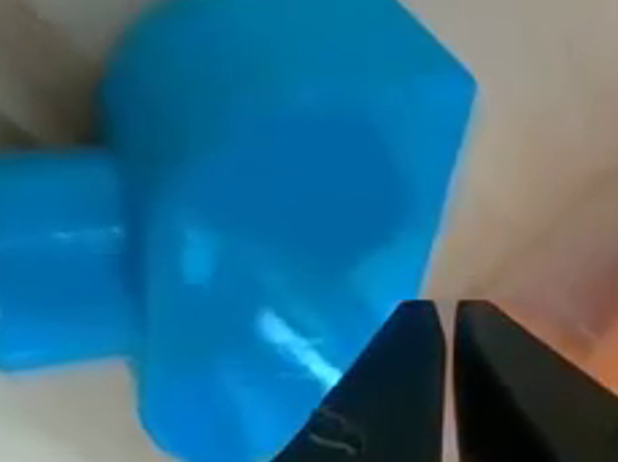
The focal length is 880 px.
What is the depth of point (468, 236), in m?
0.172
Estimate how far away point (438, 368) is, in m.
0.086
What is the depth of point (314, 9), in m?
0.113
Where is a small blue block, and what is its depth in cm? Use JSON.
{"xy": [249, 203], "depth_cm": 10.2}
